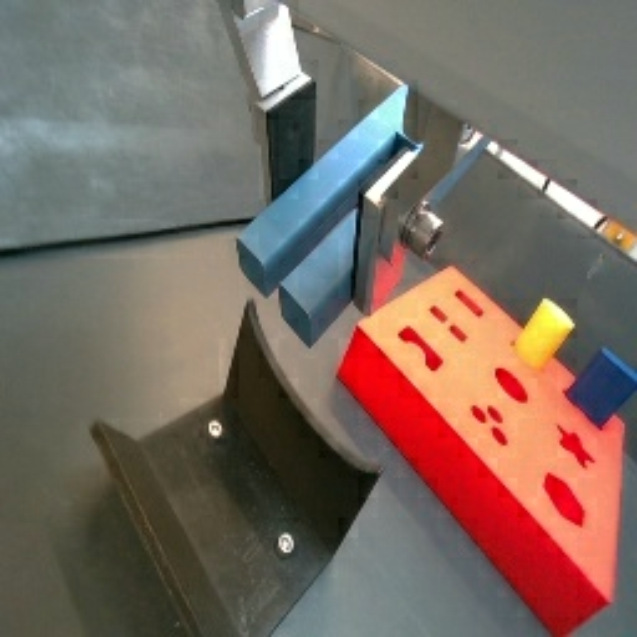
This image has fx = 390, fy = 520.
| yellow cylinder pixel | (x=541, y=329) |
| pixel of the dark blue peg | (x=605, y=381) |
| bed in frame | N. |
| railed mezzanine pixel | Railed mezzanine not visible. |
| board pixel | (x=486, y=436) |
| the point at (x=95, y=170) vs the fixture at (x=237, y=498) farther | The point at (x=95, y=170). |
